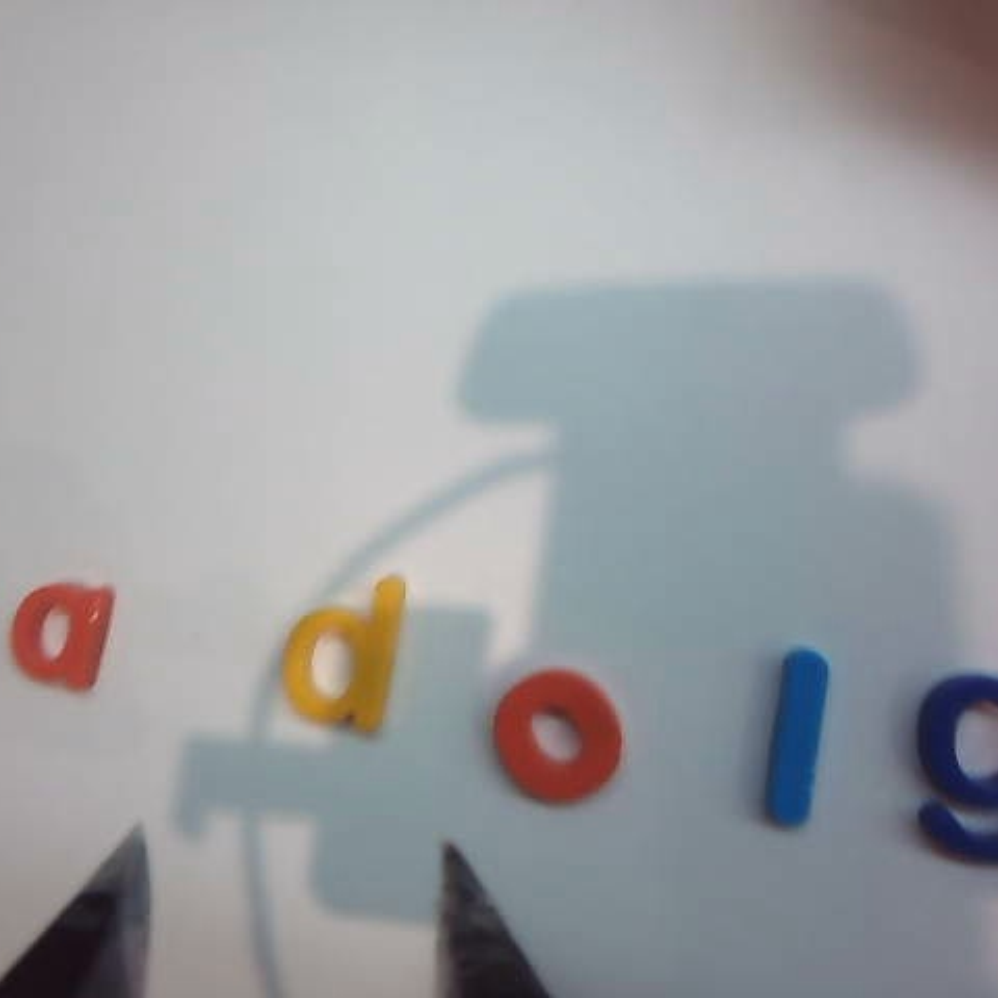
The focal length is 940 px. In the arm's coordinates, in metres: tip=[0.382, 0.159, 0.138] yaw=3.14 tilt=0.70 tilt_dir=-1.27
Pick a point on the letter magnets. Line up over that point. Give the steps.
Letter magnets: at (346, 653)
Spot straight below the gripper: (463, 731)
Offset right in the image ~ -0.025 m
Offset up in the image ~ 0.015 m
Image right, in the arm's axes = (cos(yaw), sin(yaw)) = (cos(3.14), sin(3.14)) = (-1.000, 0.002)
Image up, in the arm's axes = (-sin(yaw), cos(yaw)) = (-0.002, -1.000)
Move = offset right * image right + offset up * image up = -0.025 * (-1.000, 0.002) + 0.015 * (-0.002, -1.000) = (0.025, -0.015) m
Target = tip + move = (0.382, 0.159) + (0.025, -0.015) = (0.407, 0.144) m
Distance to move = sqrt(0.025**2 + (-0.015)**2) = 0.029 m
Already lined up (within 0.02 m)? 0.029 >= 0.02, so no
